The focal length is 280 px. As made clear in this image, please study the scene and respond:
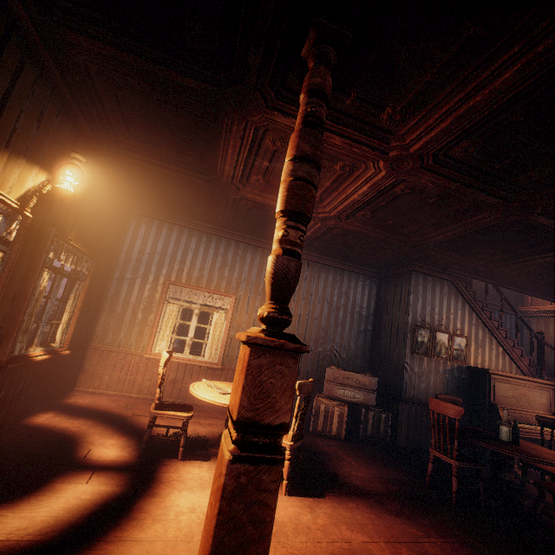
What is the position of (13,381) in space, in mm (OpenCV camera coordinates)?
(-3195, 1254, 3357)

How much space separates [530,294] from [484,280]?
1544mm

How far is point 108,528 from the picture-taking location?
2.16m

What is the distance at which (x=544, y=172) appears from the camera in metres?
3.06

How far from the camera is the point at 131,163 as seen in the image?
4.49m

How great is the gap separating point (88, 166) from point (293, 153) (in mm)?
3604

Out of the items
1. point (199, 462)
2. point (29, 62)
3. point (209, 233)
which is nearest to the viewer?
point (29, 62)

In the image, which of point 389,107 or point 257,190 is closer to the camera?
point 389,107

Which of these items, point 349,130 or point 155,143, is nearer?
point 349,130

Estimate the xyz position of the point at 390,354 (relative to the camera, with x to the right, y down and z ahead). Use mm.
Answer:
(2671, 1812, 6551)

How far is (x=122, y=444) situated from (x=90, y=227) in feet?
10.7

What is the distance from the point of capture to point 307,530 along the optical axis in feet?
8.45

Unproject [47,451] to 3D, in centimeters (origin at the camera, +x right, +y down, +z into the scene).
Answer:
(-254, 192, 307)

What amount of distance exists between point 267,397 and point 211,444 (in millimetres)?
2992

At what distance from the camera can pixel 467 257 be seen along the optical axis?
5648 mm

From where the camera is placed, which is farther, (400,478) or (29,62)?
(400,478)

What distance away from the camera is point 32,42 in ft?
7.95

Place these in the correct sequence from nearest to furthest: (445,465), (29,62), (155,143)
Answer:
(29,62), (155,143), (445,465)

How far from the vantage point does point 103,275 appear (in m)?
5.54

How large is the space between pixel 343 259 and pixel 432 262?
202cm

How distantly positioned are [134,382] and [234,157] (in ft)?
15.8

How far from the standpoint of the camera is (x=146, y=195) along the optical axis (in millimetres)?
5594

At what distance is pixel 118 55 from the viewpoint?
2.62 meters
